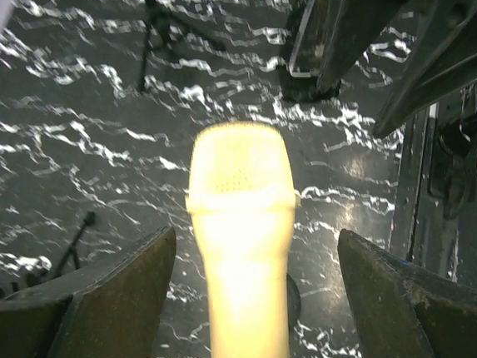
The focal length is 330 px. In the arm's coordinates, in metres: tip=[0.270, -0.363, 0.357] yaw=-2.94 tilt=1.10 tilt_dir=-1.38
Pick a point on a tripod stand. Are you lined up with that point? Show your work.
Tripod stand: pixel (160, 18)
Going straight down, the gripper lands at: (256, 236)
Error right in the image ≈ -0.136 m
Error up in the image ≈ 0.335 m
Image right, in the arm's axes = (cos(yaw), sin(yaw)) = (cos(-2.94), sin(-2.94)) = (-0.980, -0.200)
Image up, in the arm's axes = (-sin(yaw), cos(yaw)) = (0.200, -0.980)
Move = error right · image right + error up · image up = -0.136 · (-0.980, -0.200) + 0.335 · (0.200, -0.980) = (0.200, -0.301) m
Goal = tip + move = (0.270, -0.363) + (0.200, -0.301) = (0.470, -0.664) m
Length of the move = √(0.200² + (-0.301)²) = 0.361 m
Lined up (within 0.02 m)? 0.361 ≥ 0.02, so no
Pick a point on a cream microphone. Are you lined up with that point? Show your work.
Cream microphone: pixel (243, 201)
Going straight down, the gripper lands at: (256, 236)
Error right in the image ≈ -0.004 m
Error up in the image ≈ 0.009 m
Image right, in the arm's axes = (cos(yaw), sin(yaw)) = (cos(-2.94), sin(-2.94)) = (-0.980, -0.200)
Image up, in the arm's axes = (-sin(yaw), cos(yaw)) = (0.200, -0.980)
Move = error right · image right + error up · image up = -0.004 · (-0.980, -0.200) + 0.009 · (0.200, -0.980) = (0.006, -0.008) m
Goal = tip + move = (0.270, -0.363) + (0.006, -0.008) = (0.276, -0.371) m
Length of the move = √(0.006² + (-0.008)²) = 0.010 m
Lined up (within 0.02 m)? 0.010 < 0.02, so yes
